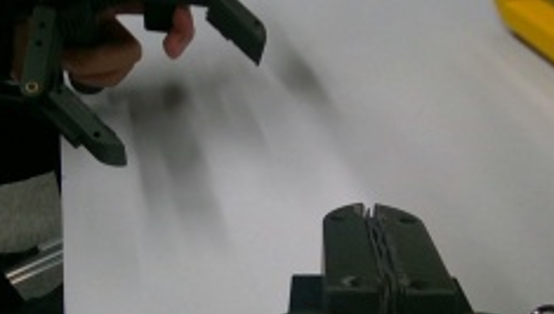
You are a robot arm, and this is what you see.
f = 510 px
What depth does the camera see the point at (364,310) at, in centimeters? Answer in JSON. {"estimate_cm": 7.8}
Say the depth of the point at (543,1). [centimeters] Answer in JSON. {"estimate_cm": 27.6}
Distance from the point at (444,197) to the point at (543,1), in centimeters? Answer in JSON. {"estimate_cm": 12.9}
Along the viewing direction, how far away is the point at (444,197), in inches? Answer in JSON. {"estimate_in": 9.3}
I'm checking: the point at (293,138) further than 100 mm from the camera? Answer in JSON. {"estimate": true}
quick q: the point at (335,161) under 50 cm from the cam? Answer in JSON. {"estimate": true}
